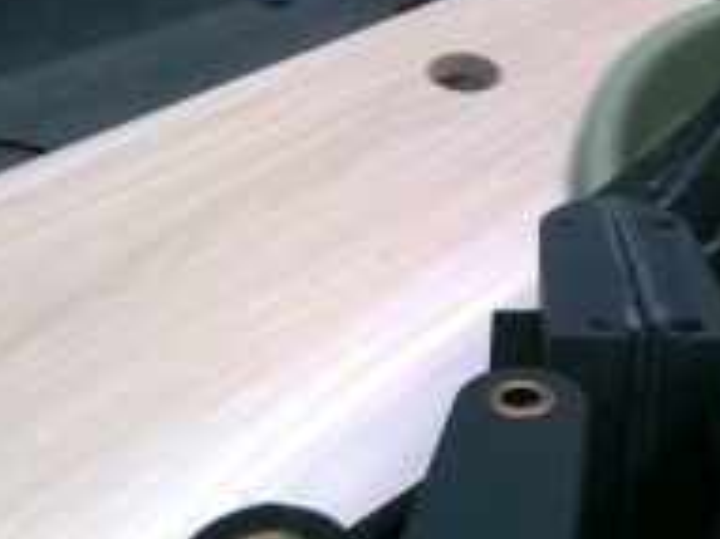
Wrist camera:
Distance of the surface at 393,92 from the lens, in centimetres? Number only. 52.8
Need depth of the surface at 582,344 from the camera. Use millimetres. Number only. 82
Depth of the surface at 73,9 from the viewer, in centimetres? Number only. 188.3
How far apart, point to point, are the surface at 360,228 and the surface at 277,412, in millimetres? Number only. 117
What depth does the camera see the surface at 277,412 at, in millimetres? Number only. 363
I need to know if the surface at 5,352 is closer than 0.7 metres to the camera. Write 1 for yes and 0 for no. 1
